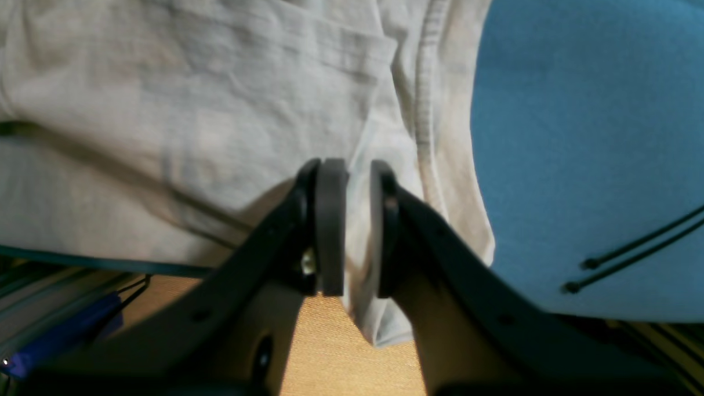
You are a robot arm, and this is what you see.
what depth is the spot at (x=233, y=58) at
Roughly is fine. Approximately 5 in.
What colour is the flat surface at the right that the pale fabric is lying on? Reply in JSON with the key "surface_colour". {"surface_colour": "blue"}
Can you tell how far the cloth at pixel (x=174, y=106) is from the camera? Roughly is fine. Approximately 6 in.
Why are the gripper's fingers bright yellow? The gripper's fingers are actually black, not yellow.
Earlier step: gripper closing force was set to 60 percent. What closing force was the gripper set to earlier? 60 percent
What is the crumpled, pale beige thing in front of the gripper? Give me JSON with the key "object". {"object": "cloth"}
